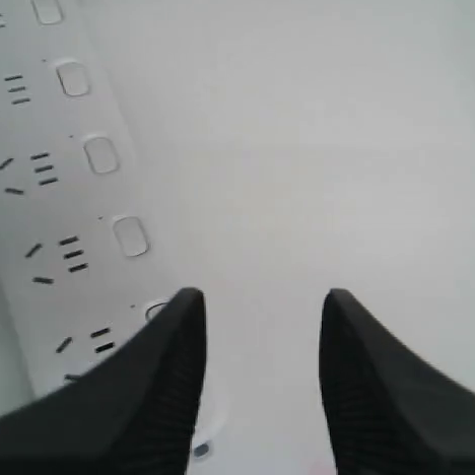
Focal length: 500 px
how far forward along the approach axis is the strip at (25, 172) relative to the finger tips Around 0.119 m
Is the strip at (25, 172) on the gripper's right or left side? Left
